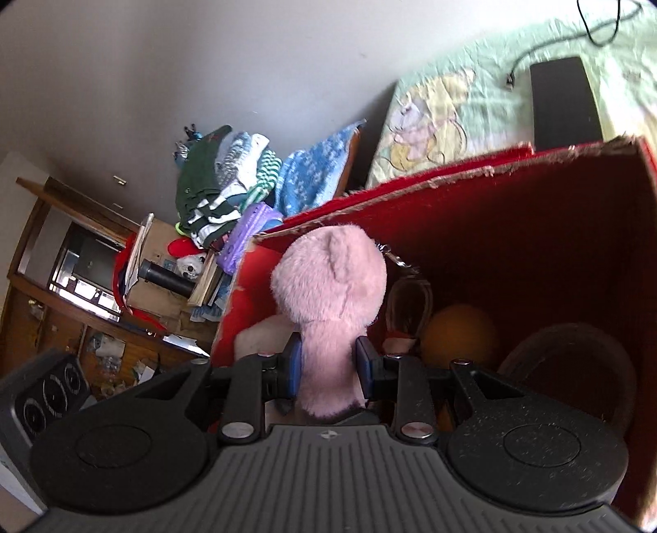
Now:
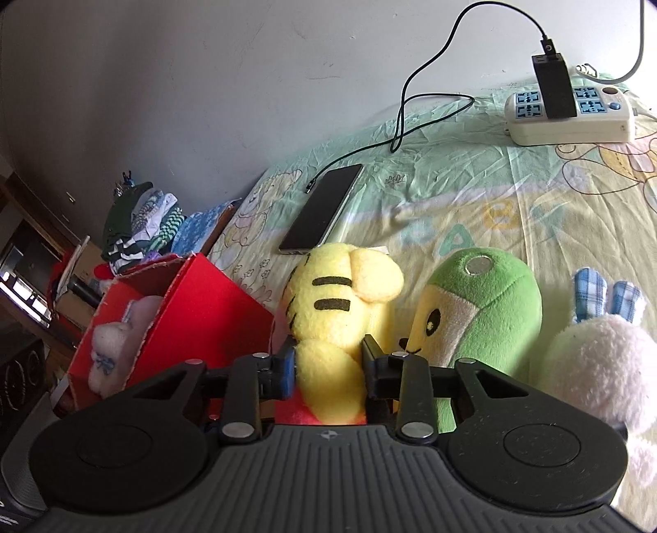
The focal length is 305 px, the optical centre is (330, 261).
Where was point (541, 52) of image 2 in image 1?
out of view
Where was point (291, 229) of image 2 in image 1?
[538, 129]
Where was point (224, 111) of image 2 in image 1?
[333, 11]
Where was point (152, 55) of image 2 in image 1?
out of view
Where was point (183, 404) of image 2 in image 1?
on the gripper
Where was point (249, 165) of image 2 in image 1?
[370, 79]
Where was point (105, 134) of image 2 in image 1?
[154, 88]
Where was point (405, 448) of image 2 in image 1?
on the gripper
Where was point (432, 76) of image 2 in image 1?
out of view
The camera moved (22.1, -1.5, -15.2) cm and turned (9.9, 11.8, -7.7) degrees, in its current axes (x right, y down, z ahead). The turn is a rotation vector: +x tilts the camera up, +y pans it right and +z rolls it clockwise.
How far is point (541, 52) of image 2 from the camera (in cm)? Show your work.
Same point in image 1: out of view, so can't triangulate
Depth by eye ≈ 30.7 cm
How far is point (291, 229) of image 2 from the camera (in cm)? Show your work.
Same point in image 1: (538, 129)
Lens distortion: too large to triangulate
Depth by eye ≈ 43.2 cm
